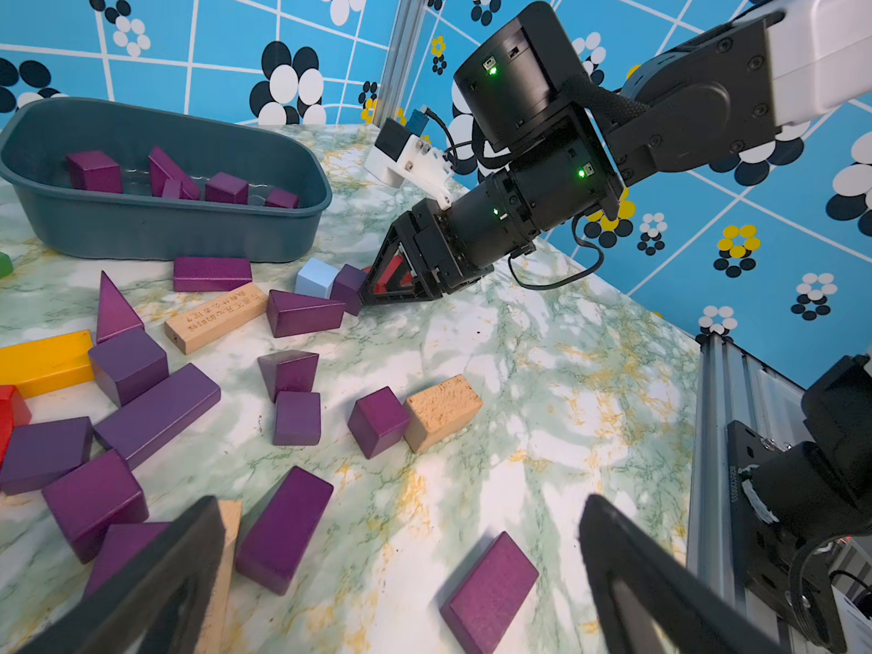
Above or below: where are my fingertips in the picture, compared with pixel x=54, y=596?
above

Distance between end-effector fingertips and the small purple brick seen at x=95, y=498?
roughly 160 mm

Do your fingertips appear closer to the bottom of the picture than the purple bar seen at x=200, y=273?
yes

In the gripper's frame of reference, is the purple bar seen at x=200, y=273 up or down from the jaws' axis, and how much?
28 mm down

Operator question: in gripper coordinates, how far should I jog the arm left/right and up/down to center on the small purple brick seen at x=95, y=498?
138 mm to the left, 62 mm down

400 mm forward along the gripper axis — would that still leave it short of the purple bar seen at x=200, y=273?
no

